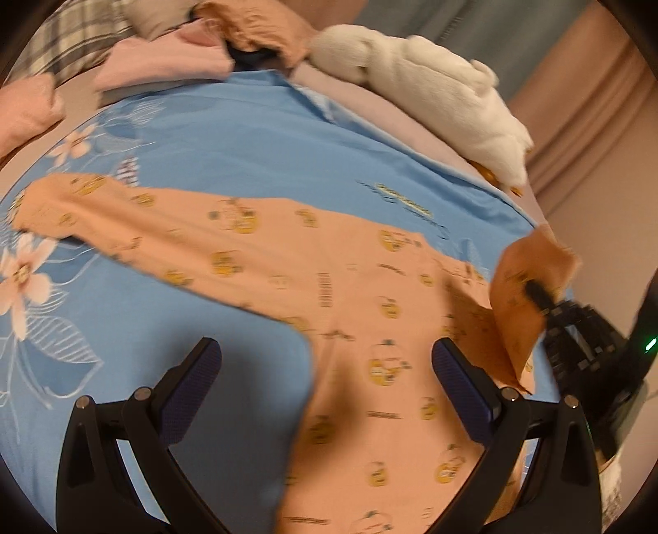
Relative to the camera, is the surface at (x=286, y=325) nearer than the surface at (x=396, y=168)?
Yes.

Out of the surface at (x=432, y=123) and the surface at (x=452, y=468), which is closer in?
The surface at (x=452, y=468).

The surface at (x=433, y=171) is how far from the camera? No need to be exact.
About 41 cm.

Checking: how far is the surface at (x=337, y=292) from my camera right now? No need to be exact.
About 23 cm.

